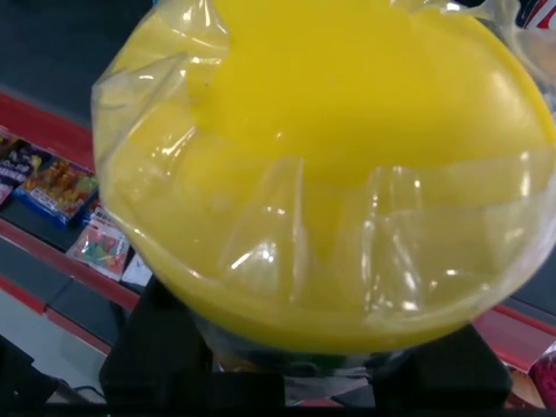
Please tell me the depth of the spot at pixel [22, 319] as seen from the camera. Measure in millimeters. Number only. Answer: 1082
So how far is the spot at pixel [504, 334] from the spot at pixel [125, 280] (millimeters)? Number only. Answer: 617
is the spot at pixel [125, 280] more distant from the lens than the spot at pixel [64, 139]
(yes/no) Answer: Yes.
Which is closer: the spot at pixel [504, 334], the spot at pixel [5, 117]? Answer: spot at pixel [504, 334]
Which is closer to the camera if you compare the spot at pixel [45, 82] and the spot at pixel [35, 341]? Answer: spot at pixel [45, 82]
